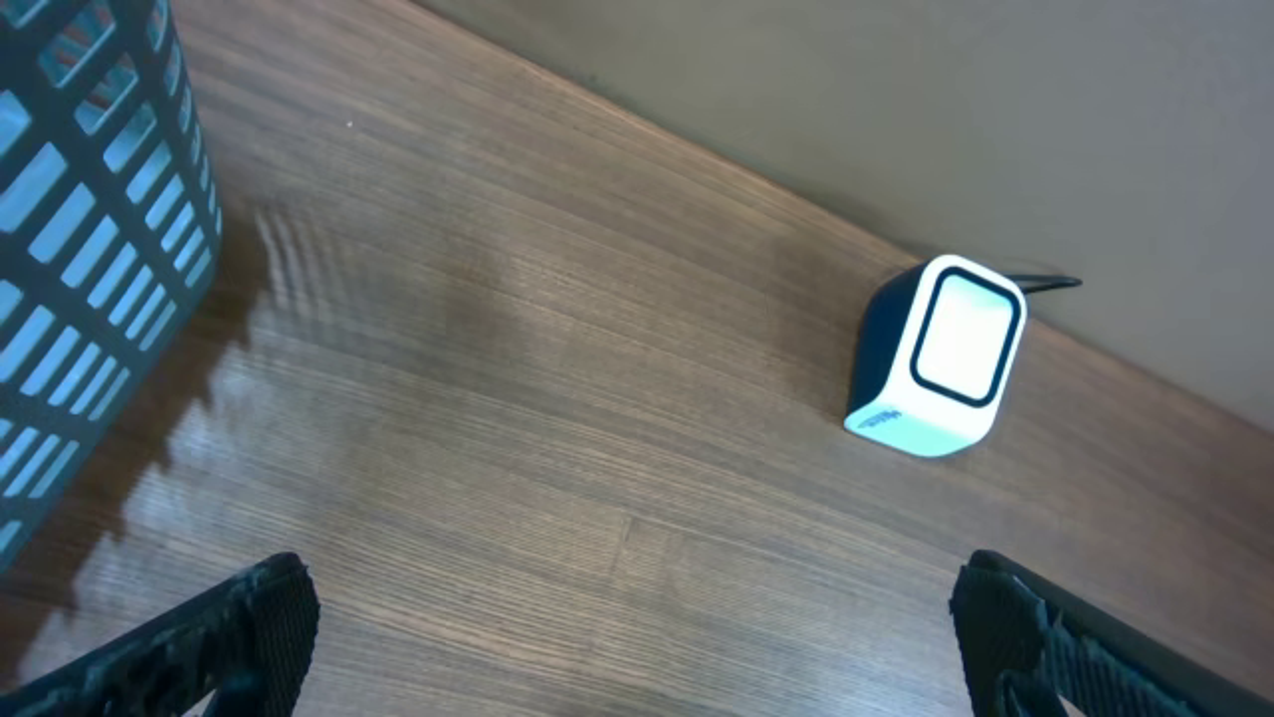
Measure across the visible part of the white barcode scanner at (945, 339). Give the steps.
Physical size ≈ 13.9 cm
Opposite edges: (882, 443), (988, 270)
Size in the image = √((988 - 882)² + (443 - 270)²) = 203 px
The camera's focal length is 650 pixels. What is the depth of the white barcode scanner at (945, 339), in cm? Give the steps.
Distance from the camera = focal length · physical size / size in the image = 650 · 13.9 / 203 = 44.5 cm
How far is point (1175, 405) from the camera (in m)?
0.596
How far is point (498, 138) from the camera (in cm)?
44.8
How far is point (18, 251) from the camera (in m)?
0.190
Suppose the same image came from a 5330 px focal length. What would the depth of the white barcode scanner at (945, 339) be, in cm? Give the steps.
Distance from the camera = focal length · physical size / size in the image = 5330 · 13.9 / 203 = 365.0 cm
